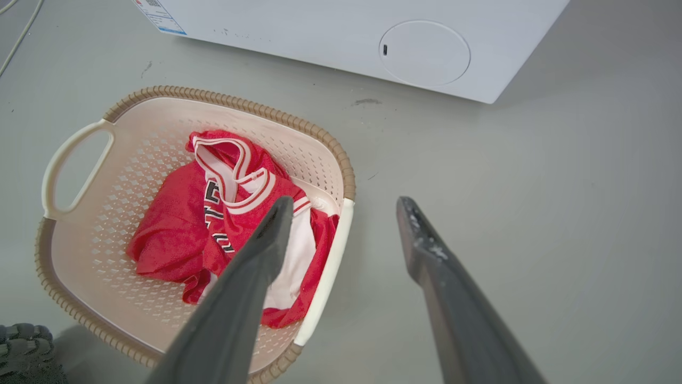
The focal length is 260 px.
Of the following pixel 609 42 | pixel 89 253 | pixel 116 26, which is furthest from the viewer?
pixel 116 26

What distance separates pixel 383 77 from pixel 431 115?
0.097m

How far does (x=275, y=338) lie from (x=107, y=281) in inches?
7.91

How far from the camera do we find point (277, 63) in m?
0.485

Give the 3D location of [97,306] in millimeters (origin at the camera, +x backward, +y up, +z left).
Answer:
(-243, -116, 235)

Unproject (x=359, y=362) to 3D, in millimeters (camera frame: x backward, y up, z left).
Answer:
(-324, -220, -26)

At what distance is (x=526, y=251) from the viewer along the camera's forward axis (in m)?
0.339

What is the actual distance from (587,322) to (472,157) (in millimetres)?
252

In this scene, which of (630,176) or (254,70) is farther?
(254,70)

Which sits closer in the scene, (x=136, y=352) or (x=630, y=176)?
(x=136, y=352)

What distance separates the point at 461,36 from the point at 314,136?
20.4 centimetres

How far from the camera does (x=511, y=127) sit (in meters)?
0.393

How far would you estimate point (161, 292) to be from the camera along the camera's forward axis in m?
0.314

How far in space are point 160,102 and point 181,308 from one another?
0.245 m

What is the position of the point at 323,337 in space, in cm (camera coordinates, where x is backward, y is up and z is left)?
(-33.7, -19.4, 2.0)

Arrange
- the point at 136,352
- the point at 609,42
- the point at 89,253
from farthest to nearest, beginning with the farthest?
the point at 609,42
the point at 89,253
the point at 136,352

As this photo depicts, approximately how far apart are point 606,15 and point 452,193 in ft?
1.467

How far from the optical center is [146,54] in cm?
53.8

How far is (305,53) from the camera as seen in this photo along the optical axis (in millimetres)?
414

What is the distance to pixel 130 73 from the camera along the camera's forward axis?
52.7cm

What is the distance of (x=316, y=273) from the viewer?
12.48 inches

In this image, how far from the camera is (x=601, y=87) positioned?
0.392 meters
